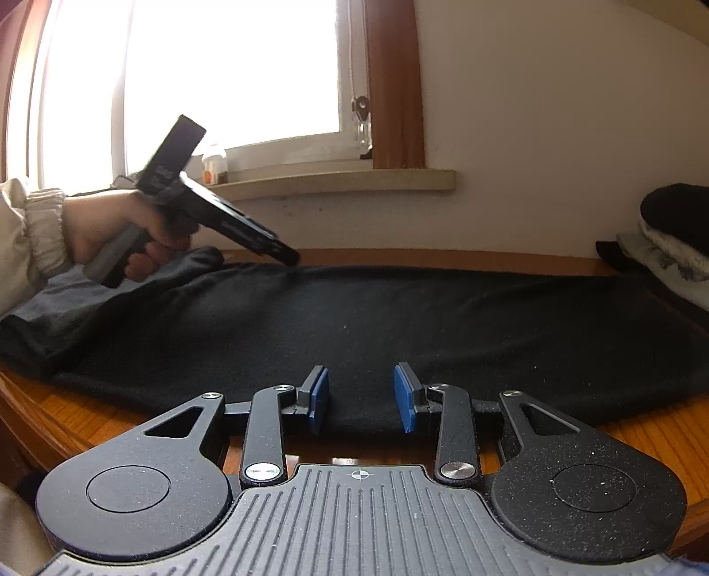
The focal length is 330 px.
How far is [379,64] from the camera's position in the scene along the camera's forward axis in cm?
39.9

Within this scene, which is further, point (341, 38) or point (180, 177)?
point (341, 38)

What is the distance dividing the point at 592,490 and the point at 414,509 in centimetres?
3.6

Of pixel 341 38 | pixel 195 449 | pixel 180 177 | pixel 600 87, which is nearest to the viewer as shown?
pixel 195 449

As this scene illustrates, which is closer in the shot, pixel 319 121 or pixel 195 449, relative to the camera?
pixel 195 449

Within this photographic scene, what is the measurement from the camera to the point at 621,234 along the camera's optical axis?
0.39 meters

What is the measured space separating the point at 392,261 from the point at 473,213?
0.14 metres

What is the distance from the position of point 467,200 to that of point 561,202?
0.14 meters

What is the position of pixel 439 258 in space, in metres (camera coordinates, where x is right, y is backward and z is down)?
(0.107, -0.441, -0.048)

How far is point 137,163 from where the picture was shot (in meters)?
0.69

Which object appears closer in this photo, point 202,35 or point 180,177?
point 180,177

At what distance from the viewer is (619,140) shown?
0.35 meters

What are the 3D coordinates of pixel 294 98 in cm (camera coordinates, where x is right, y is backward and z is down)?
(-12.8, -56.9, -38.2)

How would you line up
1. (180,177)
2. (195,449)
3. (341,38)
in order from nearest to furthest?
(195,449), (180,177), (341,38)

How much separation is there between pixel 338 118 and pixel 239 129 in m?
0.23

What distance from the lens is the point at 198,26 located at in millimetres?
543

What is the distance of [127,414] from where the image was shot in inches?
6.21

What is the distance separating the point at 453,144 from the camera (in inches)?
16.74

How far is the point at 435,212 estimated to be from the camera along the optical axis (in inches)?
18.42

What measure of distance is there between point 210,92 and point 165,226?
0.52 meters

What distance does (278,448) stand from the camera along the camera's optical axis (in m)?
0.07

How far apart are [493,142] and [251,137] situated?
1.545 feet

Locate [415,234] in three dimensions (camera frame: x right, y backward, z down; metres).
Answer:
(0.082, -0.486, -0.087)
